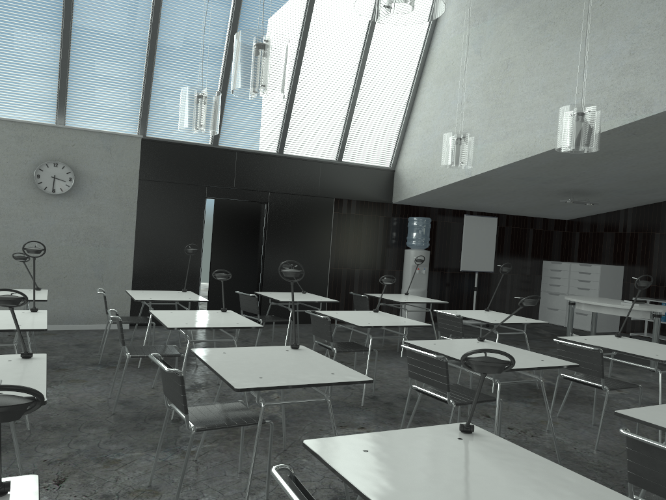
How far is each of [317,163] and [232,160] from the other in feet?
4.42

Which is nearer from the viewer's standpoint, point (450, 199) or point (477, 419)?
point (477, 419)

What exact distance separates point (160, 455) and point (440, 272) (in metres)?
7.24

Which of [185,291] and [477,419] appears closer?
[477,419]

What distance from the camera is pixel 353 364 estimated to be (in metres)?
6.23

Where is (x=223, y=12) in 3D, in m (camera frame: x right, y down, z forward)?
(-1.45, -3.13, 7.61)

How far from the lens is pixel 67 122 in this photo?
735 cm

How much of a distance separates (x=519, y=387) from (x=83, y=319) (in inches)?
208

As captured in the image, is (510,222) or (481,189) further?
(510,222)

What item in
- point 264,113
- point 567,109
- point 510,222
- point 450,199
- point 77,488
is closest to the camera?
point 77,488

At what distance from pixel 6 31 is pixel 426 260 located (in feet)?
21.3

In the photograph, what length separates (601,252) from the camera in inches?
415

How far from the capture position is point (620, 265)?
1018 centimetres

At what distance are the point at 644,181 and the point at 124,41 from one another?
7265 mm

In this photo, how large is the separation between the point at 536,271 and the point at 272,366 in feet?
29.6

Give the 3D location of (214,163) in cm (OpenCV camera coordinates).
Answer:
(-167, -123, 817)

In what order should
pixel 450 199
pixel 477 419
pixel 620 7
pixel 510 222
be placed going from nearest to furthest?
pixel 477 419 < pixel 620 7 < pixel 450 199 < pixel 510 222

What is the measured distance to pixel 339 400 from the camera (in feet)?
15.8

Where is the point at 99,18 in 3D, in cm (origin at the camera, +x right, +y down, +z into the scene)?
(-287, -284, 707)

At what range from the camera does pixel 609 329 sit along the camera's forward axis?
10.0m

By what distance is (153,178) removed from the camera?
25.6ft

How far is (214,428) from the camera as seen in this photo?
108 inches

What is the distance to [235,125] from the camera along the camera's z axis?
8174mm
